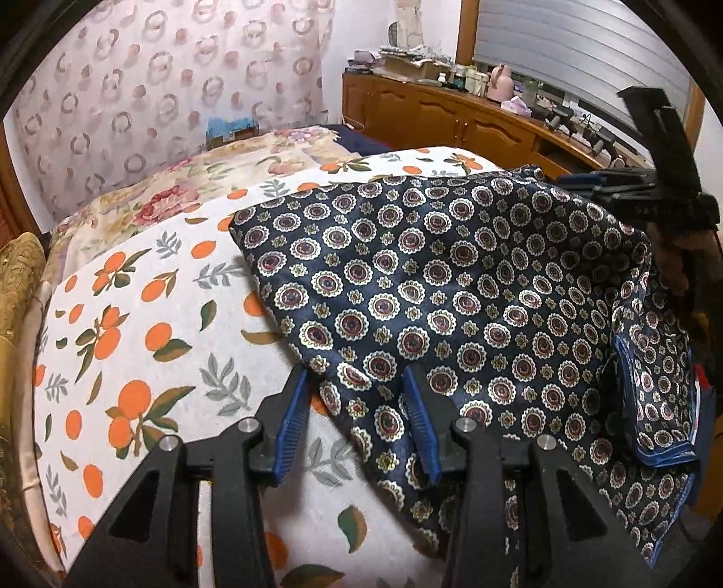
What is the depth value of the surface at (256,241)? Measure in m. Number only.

0.153

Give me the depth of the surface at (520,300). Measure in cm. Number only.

15.0

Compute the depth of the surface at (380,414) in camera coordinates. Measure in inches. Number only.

4.3

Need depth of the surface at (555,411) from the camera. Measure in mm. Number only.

108

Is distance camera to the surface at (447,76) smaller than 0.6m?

No.

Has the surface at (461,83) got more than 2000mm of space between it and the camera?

No.

